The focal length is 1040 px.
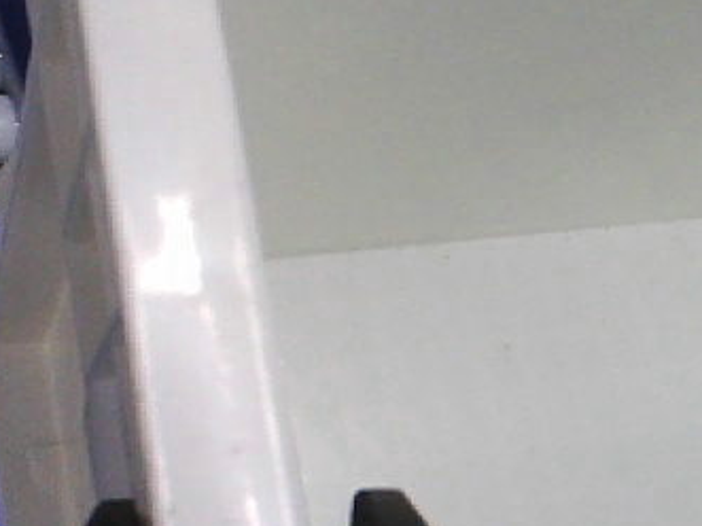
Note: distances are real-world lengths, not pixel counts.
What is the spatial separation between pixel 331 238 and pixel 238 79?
102mm

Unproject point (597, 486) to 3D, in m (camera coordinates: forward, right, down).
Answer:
(0.356, 0.081, 0.074)

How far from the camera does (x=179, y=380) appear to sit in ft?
0.364

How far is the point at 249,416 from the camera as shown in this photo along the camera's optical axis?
0.111 m

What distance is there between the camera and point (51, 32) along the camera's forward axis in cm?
14.5

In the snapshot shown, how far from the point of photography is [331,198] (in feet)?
1.037

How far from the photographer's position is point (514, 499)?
34.6 cm

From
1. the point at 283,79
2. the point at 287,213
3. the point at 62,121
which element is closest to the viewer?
the point at 62,121

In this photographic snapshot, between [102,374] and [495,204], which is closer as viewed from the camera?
[102,374]

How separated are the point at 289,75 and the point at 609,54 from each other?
87mm

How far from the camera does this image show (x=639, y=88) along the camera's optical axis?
0.302 metres

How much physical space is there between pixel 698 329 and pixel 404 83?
0.177 meters

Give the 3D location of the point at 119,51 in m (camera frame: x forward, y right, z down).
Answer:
(0.124, -0.027, -0.025)

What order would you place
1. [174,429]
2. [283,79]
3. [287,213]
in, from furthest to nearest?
[287,213] → [283,79] → [174,429]

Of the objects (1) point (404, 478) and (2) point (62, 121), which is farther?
(1) point (404, 478)

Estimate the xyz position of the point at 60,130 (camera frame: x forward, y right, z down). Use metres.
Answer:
(0.146, -0.041, -0.019)

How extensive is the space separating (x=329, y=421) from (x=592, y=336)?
0.101 meters

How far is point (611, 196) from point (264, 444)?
0.279m

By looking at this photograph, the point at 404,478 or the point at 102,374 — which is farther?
the point at 404,478

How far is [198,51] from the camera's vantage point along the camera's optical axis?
0.415 feet

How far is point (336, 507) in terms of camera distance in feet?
1.045

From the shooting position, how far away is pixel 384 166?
305mm

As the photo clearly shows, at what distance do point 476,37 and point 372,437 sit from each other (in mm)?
136
